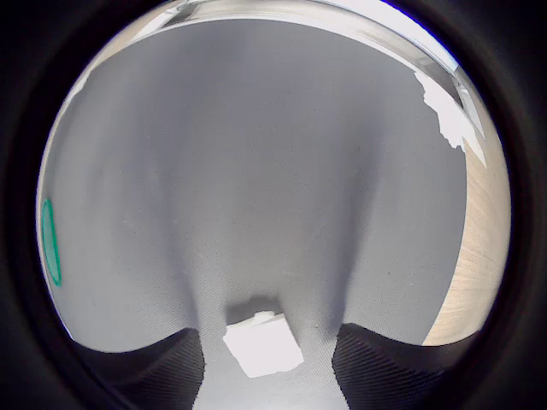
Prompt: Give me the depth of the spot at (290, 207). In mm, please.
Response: approx. 83 mm

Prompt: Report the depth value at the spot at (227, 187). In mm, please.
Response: approx. 83 mm

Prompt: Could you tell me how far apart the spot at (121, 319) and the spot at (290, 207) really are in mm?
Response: approx. 103 mm

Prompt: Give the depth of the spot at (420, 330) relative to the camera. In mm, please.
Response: approx. 85 mm

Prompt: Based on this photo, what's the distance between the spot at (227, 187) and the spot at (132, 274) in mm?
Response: approx. 58 mm

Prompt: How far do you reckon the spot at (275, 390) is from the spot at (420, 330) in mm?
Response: approx. 84 mm

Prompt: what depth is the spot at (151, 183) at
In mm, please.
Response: approx. 82 mm

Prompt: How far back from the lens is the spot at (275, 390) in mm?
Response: approx. 83 mm

